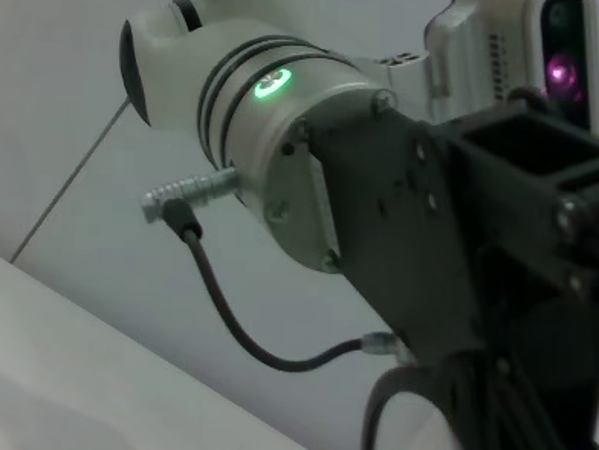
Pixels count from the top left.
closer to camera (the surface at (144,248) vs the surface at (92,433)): the surface at (92,433)
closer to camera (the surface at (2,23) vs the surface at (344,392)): the surface at (2,23)
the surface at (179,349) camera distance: 31 inches
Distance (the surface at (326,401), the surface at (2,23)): 17 inches
